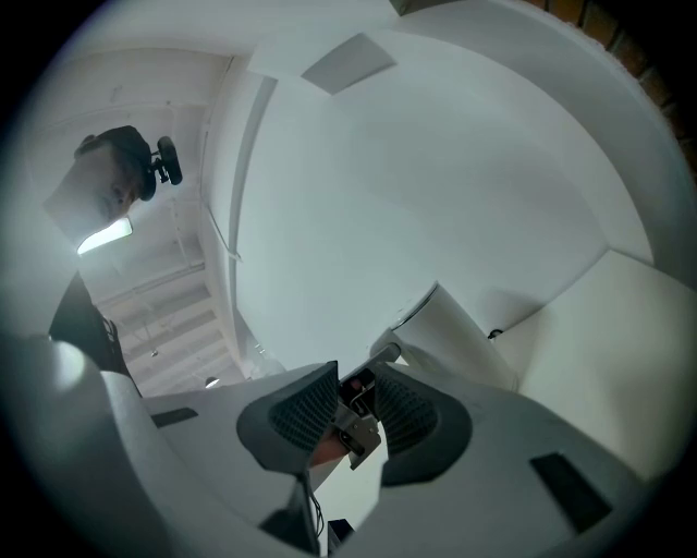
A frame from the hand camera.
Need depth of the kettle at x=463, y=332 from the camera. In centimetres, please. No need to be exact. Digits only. 20
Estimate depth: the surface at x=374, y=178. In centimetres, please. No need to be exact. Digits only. 39
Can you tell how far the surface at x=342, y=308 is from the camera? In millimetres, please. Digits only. 628
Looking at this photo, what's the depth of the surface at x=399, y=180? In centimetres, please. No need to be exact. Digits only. 36
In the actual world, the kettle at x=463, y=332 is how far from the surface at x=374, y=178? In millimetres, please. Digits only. 409
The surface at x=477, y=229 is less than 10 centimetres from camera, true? no
